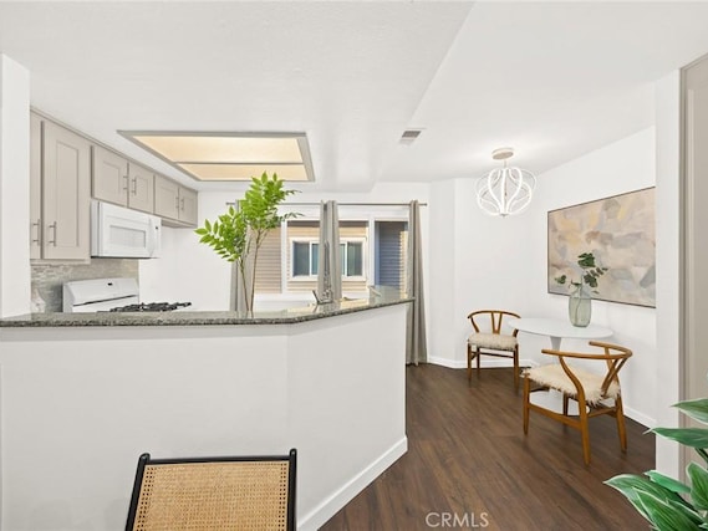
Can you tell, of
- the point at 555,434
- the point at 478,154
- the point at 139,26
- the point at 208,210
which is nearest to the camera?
the point at 139,26

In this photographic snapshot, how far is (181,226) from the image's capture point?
410cm

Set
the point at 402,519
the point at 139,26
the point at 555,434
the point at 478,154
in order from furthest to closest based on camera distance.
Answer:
1. the point at 478,154
2. the point at 555,434
3. the point at 402,519
4. the point at 139,26

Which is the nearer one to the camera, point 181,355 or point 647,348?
point 181,355

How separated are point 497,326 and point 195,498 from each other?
13.1ft

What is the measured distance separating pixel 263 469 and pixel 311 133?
200cm

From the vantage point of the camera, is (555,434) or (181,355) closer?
(181,355)

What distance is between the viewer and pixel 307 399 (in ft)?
5.33

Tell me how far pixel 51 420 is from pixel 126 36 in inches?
64.5

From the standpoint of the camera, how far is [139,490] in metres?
1.07

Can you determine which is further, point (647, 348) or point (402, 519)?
point (647, 348)

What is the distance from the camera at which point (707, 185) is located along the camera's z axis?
182 centimetres

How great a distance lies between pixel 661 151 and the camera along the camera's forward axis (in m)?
2.06

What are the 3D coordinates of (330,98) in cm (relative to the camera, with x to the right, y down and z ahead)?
(-13, -92, 184)

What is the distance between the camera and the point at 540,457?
2356 mm

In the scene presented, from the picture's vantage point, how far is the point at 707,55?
181 cm

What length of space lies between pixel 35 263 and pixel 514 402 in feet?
13.0

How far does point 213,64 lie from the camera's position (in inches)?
60.1

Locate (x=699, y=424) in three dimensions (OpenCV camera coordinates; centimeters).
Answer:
(185, 85, 187)

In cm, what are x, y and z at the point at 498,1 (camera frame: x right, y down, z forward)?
(59, -109, 141)

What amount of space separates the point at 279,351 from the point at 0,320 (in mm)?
1152

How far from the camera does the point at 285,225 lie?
181 inches

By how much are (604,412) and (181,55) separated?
3307mm
